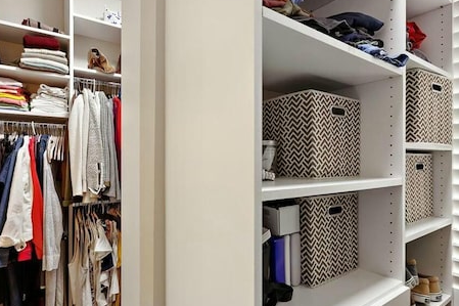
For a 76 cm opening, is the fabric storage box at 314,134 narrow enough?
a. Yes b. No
a
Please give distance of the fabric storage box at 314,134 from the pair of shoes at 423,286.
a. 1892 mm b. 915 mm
b
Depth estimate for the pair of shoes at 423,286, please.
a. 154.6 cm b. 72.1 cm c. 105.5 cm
a
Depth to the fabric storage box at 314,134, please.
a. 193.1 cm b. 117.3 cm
b
